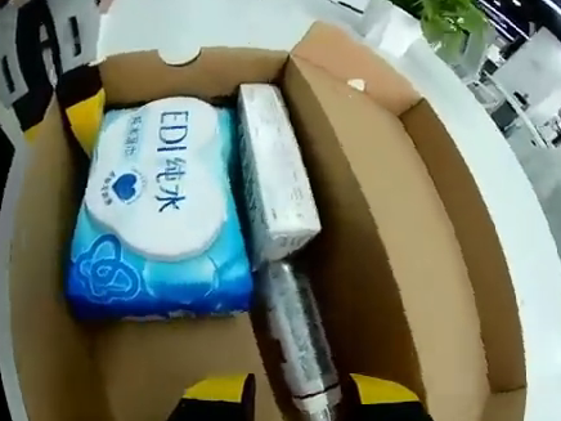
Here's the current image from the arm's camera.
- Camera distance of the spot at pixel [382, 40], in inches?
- Close to 21.5 inches.
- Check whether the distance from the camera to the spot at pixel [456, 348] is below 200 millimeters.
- yes
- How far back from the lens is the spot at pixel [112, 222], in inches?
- The depth is 4.3 inches.
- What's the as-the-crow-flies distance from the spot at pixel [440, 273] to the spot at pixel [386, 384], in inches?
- About 3.6 inches, straight-line.
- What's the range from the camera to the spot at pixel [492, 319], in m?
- I'd estimate 0.170 meters.
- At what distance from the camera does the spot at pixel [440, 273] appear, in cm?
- Looks like 14.6 centimeters.
